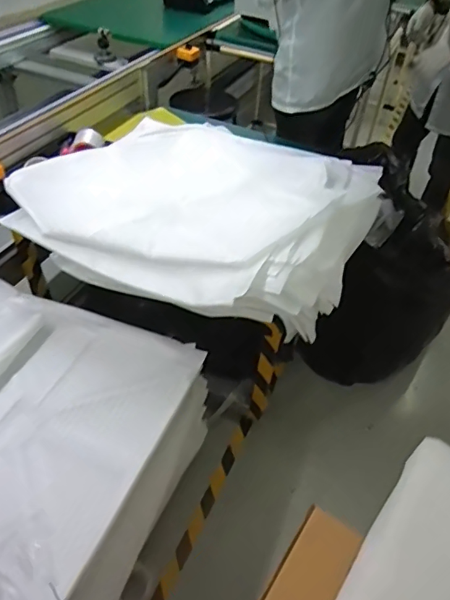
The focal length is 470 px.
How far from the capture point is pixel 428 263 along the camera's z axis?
1775 mm

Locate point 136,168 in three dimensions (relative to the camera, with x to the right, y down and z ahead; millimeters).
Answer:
(-255, -378, 1384)

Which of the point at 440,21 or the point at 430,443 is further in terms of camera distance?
the point at 440,21

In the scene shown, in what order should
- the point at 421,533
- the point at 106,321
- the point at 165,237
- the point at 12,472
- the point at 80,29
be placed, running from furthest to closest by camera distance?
the point at 80,29, the point at 106,321, the point at 165,237, the point at 12,472, the point at 421,533

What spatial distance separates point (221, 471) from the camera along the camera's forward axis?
162.1 centimetres

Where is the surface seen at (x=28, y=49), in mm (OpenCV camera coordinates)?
(-943, -1197, 2324)

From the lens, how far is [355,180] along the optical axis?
58.63 inches

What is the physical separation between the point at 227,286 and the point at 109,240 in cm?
34.7

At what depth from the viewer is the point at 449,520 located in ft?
2.396

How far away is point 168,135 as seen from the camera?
154.4 centimetres

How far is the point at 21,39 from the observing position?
2.326m

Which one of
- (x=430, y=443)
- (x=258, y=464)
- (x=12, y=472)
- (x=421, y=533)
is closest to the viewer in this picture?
(x=421, y=533)

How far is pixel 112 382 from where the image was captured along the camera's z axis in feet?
4.071

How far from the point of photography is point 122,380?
124.9 centimetres

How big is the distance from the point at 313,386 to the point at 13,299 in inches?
47.88

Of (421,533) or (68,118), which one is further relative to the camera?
(68,118)

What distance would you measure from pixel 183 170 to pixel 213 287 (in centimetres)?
45.4

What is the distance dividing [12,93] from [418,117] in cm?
202.7

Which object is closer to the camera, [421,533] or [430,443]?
[421,533]

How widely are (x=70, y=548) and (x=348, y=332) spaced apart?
1364mm

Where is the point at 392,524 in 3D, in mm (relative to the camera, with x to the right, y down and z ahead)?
(268, 360, 728)

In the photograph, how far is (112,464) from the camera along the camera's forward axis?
3.543 feet

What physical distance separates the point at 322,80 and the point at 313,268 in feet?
3.164
